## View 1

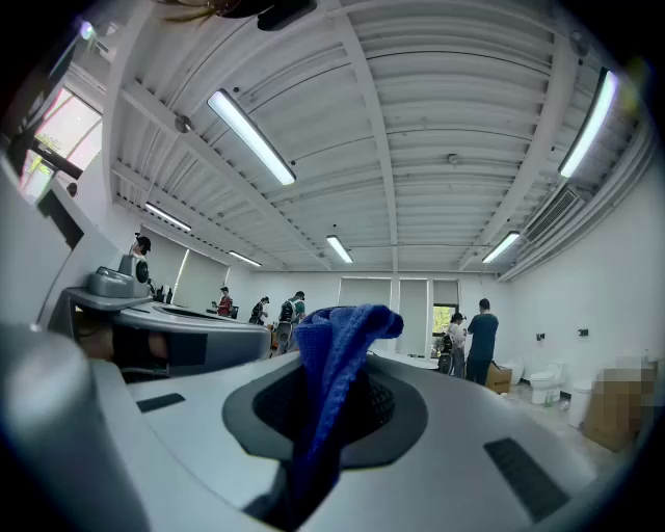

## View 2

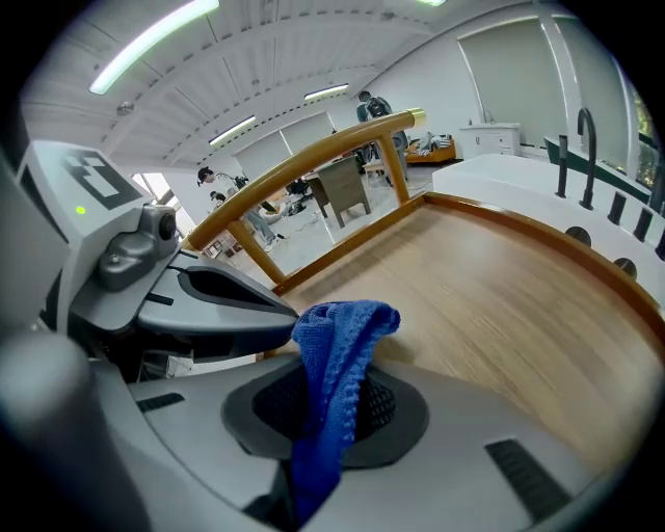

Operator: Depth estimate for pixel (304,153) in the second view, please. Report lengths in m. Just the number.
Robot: 0.16
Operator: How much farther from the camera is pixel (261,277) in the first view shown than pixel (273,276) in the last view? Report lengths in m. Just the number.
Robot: 5.49
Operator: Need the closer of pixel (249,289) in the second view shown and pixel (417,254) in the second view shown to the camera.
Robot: pixel (249,289) in the second view shown
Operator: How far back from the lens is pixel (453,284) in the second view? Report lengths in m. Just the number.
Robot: 0.11
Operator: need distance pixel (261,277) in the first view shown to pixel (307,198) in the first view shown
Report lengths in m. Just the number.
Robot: 4.24
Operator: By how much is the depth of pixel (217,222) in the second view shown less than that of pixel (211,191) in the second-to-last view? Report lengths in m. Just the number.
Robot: 2.04
